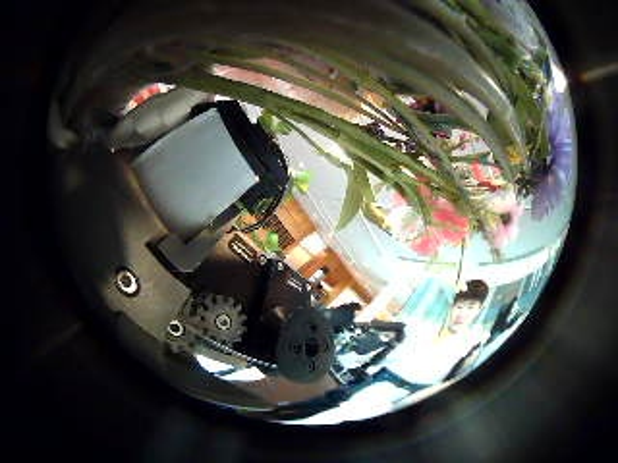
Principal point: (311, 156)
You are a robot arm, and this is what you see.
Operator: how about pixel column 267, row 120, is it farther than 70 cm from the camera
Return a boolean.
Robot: true
